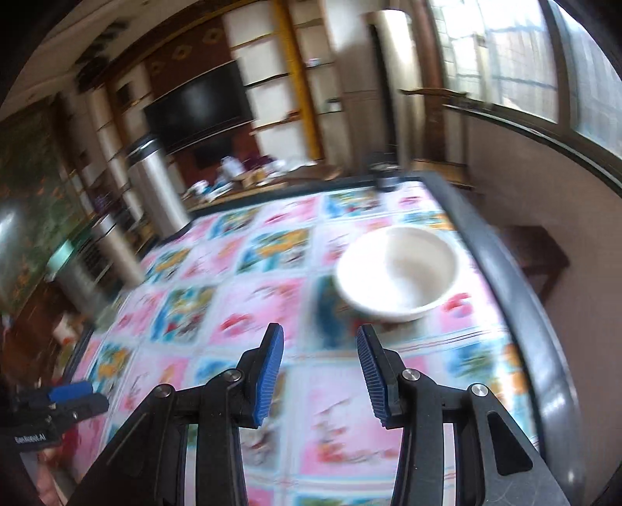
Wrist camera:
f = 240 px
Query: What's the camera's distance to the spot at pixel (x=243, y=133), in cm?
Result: Maybe 210.0 centimetres.
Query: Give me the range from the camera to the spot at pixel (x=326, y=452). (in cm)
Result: I'd say 17.7 centimetres.
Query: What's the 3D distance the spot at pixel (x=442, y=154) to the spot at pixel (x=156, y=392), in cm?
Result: approx 170.7 centimetres
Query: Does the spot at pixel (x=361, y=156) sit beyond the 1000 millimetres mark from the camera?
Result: yes
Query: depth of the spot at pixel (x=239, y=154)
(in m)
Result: It's about 2.261 metres away.
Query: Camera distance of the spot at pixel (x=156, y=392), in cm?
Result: 6.3 centimetres.
